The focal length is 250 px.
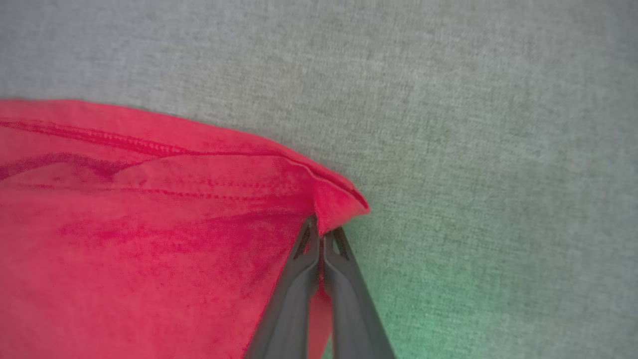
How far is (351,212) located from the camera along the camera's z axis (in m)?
0.094

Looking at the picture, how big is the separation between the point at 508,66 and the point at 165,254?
0.535 ft

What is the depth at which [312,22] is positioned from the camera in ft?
0.338

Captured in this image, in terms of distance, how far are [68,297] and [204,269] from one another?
0.064 m

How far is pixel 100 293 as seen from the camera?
0.339ft

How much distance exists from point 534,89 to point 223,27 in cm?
13.3

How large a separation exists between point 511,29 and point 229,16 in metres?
0.120

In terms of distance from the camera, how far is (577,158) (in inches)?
3.82

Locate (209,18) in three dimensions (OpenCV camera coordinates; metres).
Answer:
(-0.047, -0.070, 0.105)

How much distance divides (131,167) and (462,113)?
0.455 ft

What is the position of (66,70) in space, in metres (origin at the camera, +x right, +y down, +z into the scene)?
(-0.116, -0.051, 0.108)

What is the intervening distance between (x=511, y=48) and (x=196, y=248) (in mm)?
156

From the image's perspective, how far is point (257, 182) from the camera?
0.331 feet

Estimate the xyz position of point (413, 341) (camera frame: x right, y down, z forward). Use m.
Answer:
(0.038, 0.065, 0.098)

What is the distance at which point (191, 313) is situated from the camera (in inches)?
4.01

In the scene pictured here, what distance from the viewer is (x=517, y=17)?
102 millimetres

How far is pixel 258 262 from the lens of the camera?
102 millimetres

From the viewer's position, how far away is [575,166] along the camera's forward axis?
9.7cm
